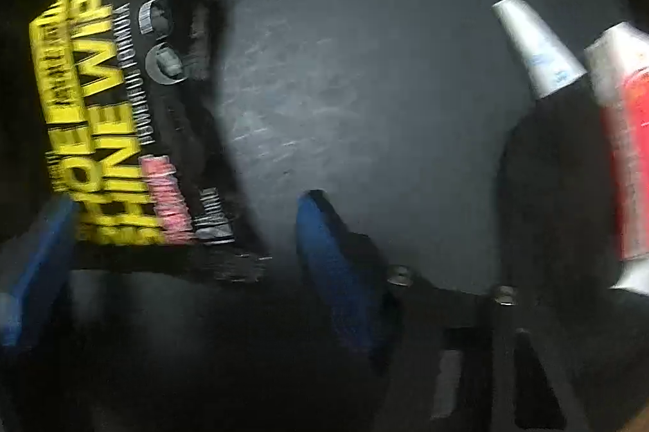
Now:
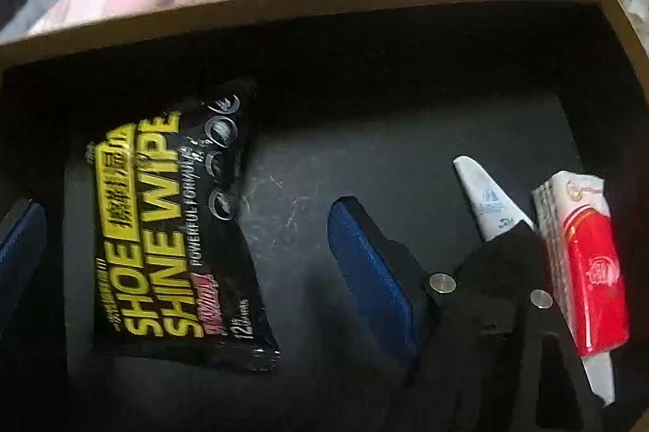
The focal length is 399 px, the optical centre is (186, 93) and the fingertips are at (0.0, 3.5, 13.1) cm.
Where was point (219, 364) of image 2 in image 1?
[197, 276]
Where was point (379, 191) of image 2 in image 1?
[403, 40]
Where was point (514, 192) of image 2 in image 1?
[568, 43]
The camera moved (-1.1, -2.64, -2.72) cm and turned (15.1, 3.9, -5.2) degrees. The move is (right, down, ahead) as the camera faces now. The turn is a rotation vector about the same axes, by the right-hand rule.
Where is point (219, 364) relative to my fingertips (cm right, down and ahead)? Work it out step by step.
In image 1: (197, 276)
Lens distortion: too large to triangulate
Depth by eye: about 15.0 cm
Right of the camera: about 1.5 cm
Down from the camera: about 12.3 cm
From the fingertips = (right, down, depth) - fingertips = (1.5, 12.3, 15.0) - (0.0, 3.5, 13.1) = (1.5, 8.8, 1.9) cm
Would closing now pinch that exact spot? no
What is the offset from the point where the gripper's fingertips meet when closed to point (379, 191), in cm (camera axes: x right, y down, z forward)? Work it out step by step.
In image 1: (403, 40)
Lens distortion: too large to triangulate
Depth by eye: about 17.8 cm
Right of the camera: about 9.6 cm
Down from the camera: about 4.9 cm
From the fingertips = (right, down, depth) - fingertips = (9.6, 4.9, 17.8) - (0.0, 3.5, 13.1) = (9.6, 1.4, 4.7) cm
Would closing now pinch that exact spot? no
